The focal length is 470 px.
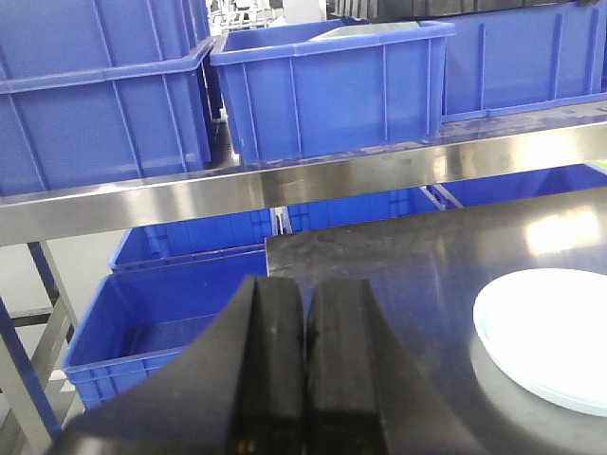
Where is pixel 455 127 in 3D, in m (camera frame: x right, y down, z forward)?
(0.269, -0.130, 0.768)

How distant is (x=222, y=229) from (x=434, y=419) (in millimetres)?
1375

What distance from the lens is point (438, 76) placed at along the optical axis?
683 mm

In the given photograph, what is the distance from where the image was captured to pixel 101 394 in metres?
0.881

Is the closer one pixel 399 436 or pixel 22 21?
pixel 399 436

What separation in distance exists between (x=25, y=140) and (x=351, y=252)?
464 mm

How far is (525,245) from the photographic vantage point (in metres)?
0.584

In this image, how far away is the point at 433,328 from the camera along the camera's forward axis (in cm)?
46.4

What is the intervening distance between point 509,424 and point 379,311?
32.8cm

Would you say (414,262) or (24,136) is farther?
(24,136)

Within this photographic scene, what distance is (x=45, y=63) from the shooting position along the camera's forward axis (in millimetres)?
615

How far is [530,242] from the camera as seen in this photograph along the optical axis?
1.927 feet

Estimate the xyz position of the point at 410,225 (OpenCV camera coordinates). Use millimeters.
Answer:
(169, 26, 664)

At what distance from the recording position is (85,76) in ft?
1.999

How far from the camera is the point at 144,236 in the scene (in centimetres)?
138.2

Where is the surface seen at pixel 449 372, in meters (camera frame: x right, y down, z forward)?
(0.138, 0.144, 0.411)

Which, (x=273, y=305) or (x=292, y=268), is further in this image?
(x=292, y=268)

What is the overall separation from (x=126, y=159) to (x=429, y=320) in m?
0.462

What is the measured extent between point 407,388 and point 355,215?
1375 millimetres

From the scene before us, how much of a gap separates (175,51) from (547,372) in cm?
55.8

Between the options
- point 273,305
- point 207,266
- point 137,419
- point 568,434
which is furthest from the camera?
point 207,266

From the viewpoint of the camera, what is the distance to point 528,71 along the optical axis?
800 millimetres

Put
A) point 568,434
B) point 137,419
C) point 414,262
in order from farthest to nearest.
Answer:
point 414,262 → point 568,434 → point 137,419
